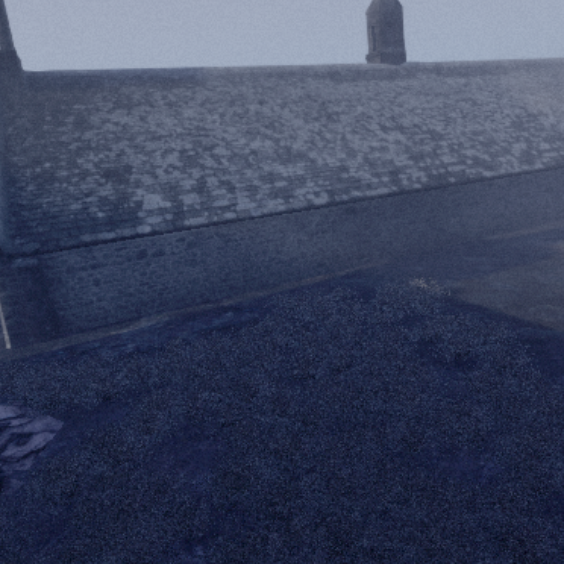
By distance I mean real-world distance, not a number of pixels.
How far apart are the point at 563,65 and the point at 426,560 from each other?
1384 inches

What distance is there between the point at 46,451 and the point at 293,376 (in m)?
5.20

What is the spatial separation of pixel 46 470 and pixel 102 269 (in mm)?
8870

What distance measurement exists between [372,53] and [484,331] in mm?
20242

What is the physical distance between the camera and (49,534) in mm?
7552

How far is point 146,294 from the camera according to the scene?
671 inches

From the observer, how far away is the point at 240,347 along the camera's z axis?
12.8m

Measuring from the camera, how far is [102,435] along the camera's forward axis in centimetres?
919

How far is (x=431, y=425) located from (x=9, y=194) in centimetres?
1481

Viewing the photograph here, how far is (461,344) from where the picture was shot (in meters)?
11.0

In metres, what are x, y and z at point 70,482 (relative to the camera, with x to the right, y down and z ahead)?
(-3.43, 3.25, 8.24)

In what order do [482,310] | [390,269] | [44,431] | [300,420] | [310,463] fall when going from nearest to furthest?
[310,463] < [300,420] < [44,431] < [482,310] < [390,269]

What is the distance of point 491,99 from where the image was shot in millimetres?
26591

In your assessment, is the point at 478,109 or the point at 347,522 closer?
the point at 347,522

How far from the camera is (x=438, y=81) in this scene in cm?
2676

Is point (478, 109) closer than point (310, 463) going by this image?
No

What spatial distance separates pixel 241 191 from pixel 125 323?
6.35m

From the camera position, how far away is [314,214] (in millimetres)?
19022

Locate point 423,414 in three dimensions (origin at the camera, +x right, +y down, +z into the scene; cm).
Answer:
(257, 235, 875)

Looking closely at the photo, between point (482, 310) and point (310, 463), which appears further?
point (482, 310)

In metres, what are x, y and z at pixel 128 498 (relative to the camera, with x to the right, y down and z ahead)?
(-2.27, 3.19, 7.49)

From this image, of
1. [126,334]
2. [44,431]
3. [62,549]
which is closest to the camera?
[62,549]

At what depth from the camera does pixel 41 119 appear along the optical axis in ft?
60.1
